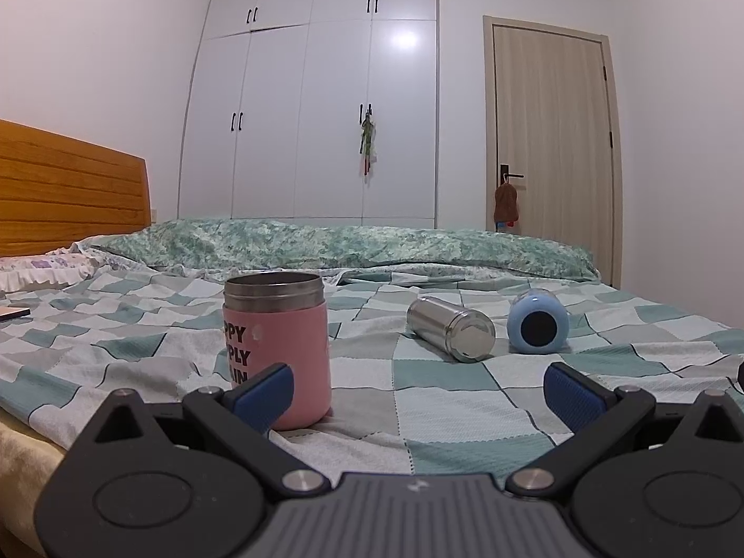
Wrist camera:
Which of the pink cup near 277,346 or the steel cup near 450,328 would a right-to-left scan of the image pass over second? the pink cup
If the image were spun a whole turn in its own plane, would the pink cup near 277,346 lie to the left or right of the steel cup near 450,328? left
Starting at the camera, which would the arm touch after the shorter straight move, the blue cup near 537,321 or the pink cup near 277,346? the pink cup
